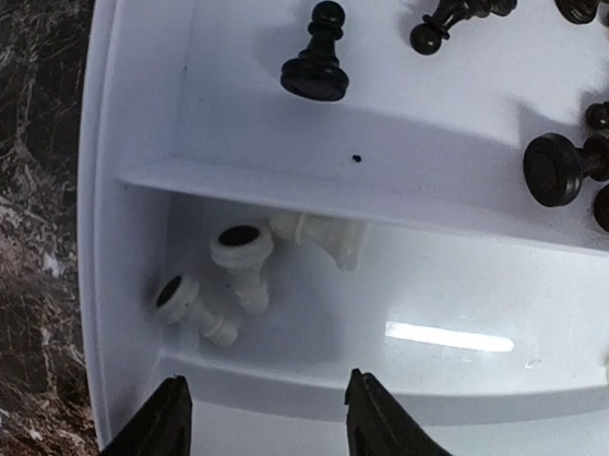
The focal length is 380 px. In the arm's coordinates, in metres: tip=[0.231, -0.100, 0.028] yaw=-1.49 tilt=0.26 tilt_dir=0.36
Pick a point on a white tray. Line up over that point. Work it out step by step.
White tray: pixel (202, 13)
Spot straight below the gripper: (272, 365)
Gap right in the image ≈ -0.016 m
Gap up in the image ≈ 0.102 m
Image right, in the arm's axes = (cos(yaw), sin(yaw)) = (cos(-1.49), sin(-1.49)) = (0.081, -0.997)
Image up, in the arm's axes = (-sin(yaw), cos(yaw)) = (0.997, 0.081)
Move = gap right * image right + gap up * image up = -0.016 * (0.081, -0.997) + 0.102 * (0.997, 0.081) = (0.100, 0.024) m
Goal = tip + move = (0.231, -0.100) + (0.100, 0.024) = (0.331, -0.076) m
Length of the move = sqrt(0.100^2 + 0.024^2) = 0.103 m
Lined up already (within 0.02 m)? 0.103 >= 0.02, so no
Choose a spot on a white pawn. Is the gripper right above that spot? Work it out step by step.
White pawn: pixel (180, 302)
Spot straight below the gripper: (272, 365)
Gap right in the image ≈ -0.024 m
Gap up in the image ≈ 0.024 m
Image right, in the arm's axes = (cos(yaw), sin(yaw)) = (cos(-1.49), sin(-1.49)) = (0.081, -0.997)
Image up, in the arm's axes = (-sin(yaw), cos(yaw)) = (0.997, 0.081)
Move = gap right * image right + gap up * image up = -0.024 * (0.081, -0.997) + 0.024 * (0.997, 0.081) = (0.022, 0.026) m
Goal = tip + move = (0.231, -0.100) + (0.022, 0.026) = (0.253, -0.074) m
Length of the move = sqrt(0.022^2 + 0.026^2) = 0.034 m
Lined up (within 0.02 m)? 0.034 >= 0.02, so no
